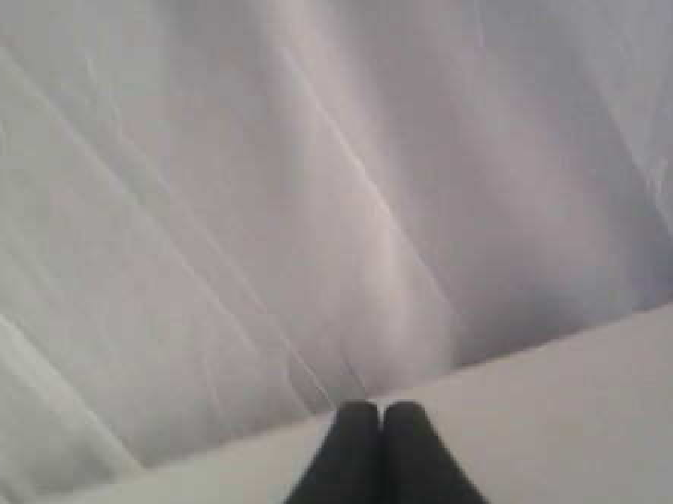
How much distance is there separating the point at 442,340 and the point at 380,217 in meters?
0.16

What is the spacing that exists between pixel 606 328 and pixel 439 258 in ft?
0.60

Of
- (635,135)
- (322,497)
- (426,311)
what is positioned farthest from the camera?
(426,311)

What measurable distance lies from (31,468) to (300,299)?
47.2cm

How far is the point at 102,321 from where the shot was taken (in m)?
0.88

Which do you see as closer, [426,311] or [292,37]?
[292,37]

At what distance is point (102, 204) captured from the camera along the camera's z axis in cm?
81.0

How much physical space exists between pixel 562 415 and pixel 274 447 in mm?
319

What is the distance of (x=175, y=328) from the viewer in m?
0.87

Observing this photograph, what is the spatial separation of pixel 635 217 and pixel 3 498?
0.89 m

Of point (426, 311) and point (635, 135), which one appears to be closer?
point (635, 135)

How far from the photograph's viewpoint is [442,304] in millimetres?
820

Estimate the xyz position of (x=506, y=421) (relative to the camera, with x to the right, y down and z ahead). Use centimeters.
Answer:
(15.6, 15.5, 68.0)

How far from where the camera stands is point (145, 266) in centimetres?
84.1

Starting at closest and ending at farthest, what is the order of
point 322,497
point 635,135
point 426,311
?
point 322,497
point 635,135
point 426,311

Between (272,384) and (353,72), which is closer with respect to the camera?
(353,72)

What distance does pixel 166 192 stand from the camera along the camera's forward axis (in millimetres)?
797

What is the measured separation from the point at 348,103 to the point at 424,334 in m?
0.27

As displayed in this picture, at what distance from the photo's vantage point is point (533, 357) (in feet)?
2.46

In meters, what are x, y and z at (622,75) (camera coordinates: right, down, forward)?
(0.262, -0.162, 0.683)

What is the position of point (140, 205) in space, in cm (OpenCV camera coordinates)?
(-20.8, -4.9, 80.7)

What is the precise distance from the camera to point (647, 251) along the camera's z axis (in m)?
0.74

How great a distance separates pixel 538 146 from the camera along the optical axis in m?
0.73
